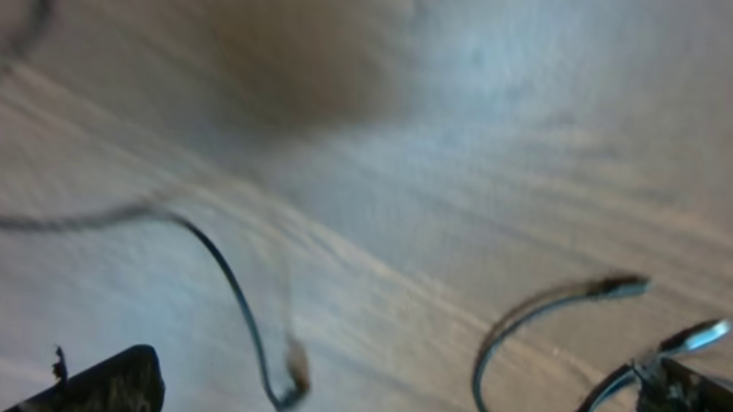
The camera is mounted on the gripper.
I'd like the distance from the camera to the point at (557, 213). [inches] 10.8 inches
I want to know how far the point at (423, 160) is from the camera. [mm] 259 millimeters
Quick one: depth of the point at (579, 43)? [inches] 9.3 inches
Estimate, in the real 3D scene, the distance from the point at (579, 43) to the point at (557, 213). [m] 0.094 meters
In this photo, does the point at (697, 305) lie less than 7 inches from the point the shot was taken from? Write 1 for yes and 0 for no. 0
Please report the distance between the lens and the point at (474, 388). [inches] 12.7 inches
